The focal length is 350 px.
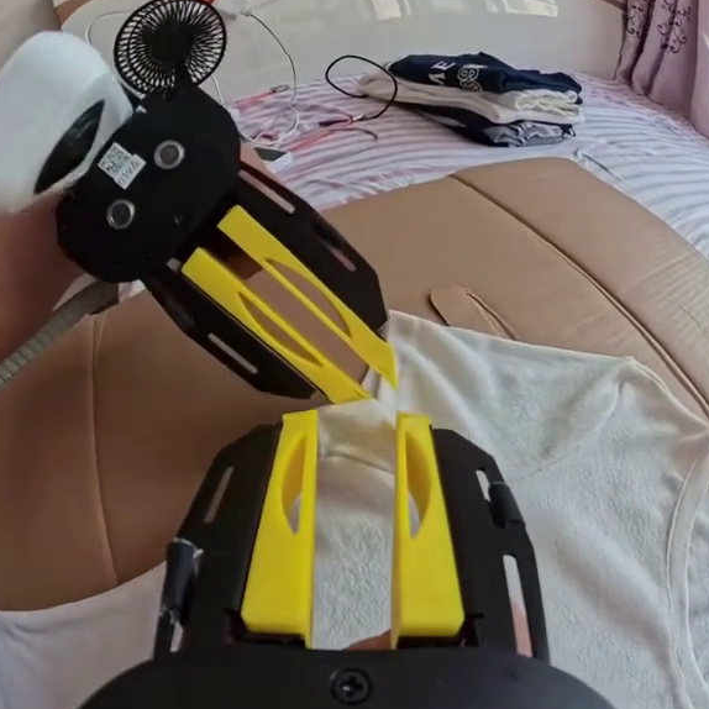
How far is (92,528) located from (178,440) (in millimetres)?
105

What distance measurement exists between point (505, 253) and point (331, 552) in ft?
1.09

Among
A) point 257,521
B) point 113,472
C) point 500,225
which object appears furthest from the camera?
point 500,225

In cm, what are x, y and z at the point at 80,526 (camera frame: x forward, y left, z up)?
(20.5, 22.5, -12.8)

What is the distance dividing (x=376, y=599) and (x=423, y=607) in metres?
0.14

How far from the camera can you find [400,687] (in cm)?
3.6

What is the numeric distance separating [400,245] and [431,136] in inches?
14.92

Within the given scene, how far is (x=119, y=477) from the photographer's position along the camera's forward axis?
230 millimetres

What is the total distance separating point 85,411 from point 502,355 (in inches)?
14.90

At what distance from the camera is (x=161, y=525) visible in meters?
0.20

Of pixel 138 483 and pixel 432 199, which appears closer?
pixel 138 483

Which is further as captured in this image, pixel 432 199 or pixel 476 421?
pixel 432 199

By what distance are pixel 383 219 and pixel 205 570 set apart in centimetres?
40.4

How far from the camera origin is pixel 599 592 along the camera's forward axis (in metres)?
0.15

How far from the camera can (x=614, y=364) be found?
241 millimetres

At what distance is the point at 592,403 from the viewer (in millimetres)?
225

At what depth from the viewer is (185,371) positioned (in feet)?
0.94

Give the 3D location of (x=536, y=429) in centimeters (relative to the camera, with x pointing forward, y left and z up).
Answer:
(22.2, -12.9, -4.8)

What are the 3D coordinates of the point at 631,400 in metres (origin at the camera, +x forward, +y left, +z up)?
(0.224, -0.220, -0.027)

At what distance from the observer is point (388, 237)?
37.7 cm

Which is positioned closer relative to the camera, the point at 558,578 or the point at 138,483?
the point at 558,578

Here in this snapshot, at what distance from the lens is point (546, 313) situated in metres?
0.30

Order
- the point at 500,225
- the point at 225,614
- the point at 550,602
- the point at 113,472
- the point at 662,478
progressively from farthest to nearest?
1. the point at 500,225
2. the point at 113,472
3. the point at 662,478
4. the point at 550,602
5. the point at 225,614
